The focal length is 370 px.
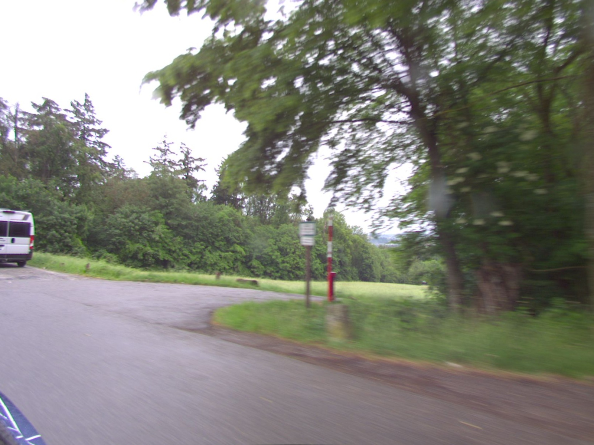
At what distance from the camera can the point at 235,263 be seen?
7432 centimetres

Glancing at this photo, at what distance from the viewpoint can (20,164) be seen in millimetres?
52866

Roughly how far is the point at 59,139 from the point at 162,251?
22870mm

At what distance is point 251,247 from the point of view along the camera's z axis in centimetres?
7906

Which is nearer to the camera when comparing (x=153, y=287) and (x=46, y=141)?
(x=153, y=287)

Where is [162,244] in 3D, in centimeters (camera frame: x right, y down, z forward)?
(-2262, 358, 6219)

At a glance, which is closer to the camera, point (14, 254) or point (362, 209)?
point (362, 209)

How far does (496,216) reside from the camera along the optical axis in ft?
25.4

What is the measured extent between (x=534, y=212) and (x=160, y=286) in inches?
447

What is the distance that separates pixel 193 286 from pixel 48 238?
4366 centimetres

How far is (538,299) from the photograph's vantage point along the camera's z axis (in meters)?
8.19

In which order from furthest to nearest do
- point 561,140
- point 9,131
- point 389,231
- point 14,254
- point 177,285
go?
1. point 9,131
2. point 14,254
3. point 389,231
4. point 177,285
5. point 561,140

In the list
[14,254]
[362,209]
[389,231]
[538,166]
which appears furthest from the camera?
[14,254]

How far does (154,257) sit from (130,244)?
4123 mm

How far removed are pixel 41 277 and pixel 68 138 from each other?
5510 cm

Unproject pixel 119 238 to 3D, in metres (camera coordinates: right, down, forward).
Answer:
(-27.19, 2.37, 56.84)

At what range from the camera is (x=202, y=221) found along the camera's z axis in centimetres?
6857

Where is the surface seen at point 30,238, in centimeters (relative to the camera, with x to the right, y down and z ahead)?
(-1192, 70, 1658)

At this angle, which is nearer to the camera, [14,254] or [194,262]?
[14,254]

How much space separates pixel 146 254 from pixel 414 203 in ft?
166

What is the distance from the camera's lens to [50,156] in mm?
57940

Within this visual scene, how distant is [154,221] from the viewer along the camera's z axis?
207 ft

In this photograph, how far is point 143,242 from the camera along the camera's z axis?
58457 millimetres
